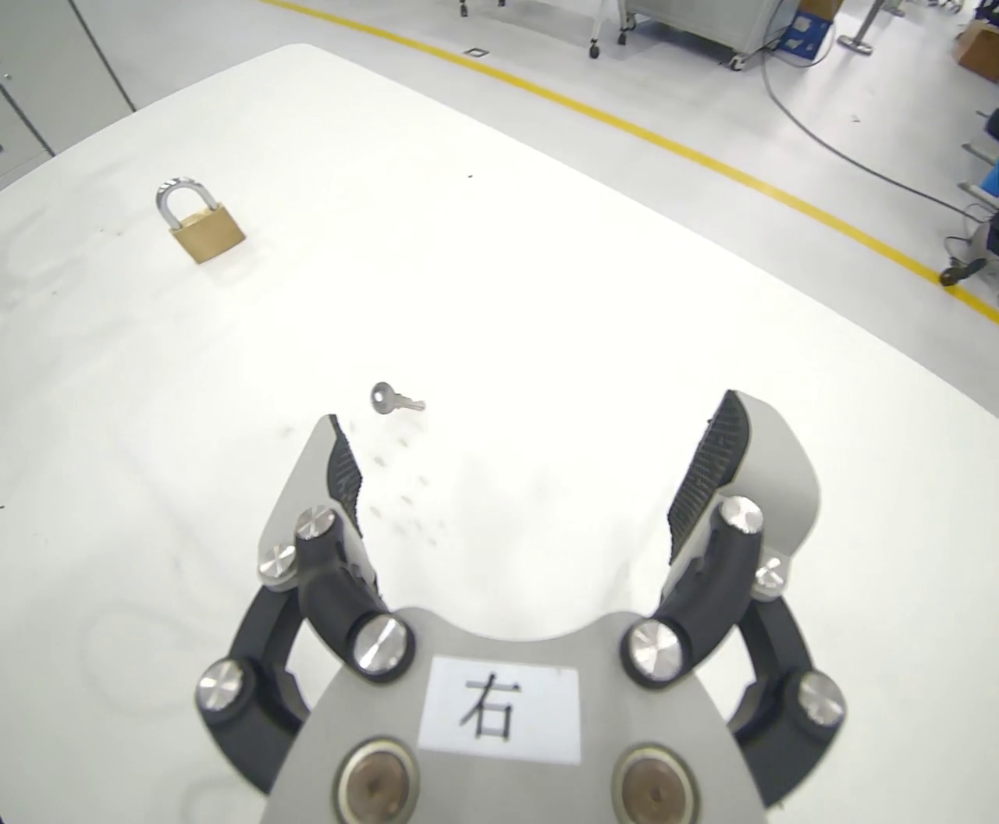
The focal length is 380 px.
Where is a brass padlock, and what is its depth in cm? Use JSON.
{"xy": [209, 232], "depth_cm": 28.2}
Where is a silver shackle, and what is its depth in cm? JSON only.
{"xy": [175, 184], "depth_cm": 24.8}
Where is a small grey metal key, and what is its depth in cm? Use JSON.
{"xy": [386, 399], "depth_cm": 22.7}
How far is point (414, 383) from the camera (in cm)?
24.5
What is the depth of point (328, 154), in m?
0.363
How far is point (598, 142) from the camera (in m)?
1.718
